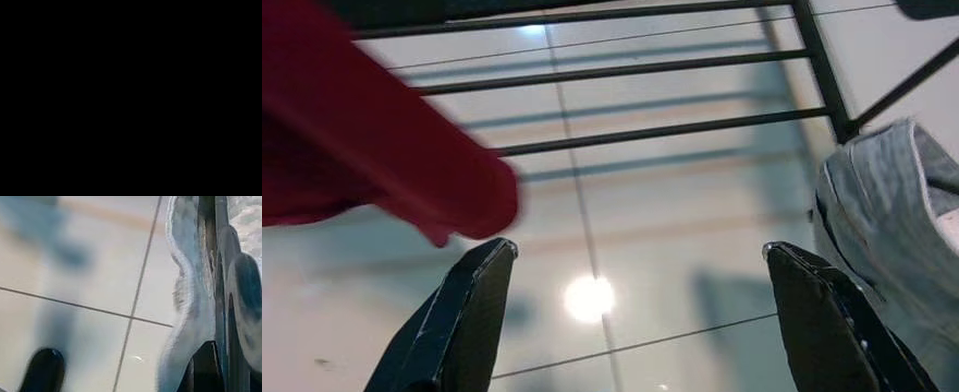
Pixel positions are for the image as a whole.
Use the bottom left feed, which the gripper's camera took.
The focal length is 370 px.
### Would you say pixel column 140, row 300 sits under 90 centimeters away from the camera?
Yes

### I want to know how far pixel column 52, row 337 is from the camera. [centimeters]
71.3

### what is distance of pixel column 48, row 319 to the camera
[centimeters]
72.1

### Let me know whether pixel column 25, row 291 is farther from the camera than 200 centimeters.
No

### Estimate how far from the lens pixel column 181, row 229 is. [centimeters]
11.9

